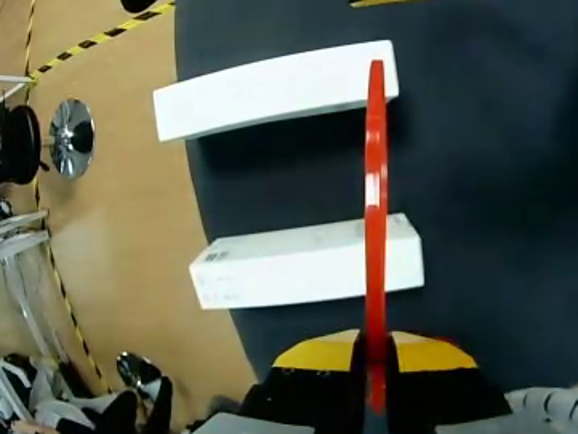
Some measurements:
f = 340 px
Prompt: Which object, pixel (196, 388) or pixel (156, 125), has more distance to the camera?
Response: Pixel (196, 388)

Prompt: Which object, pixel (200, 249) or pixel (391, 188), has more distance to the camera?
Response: Pixel (200, 249)

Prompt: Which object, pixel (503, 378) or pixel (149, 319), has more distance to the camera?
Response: Pixel (149, 319)

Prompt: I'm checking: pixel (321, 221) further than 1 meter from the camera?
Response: Nope

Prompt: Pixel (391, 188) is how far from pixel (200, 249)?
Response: 1.09 meters

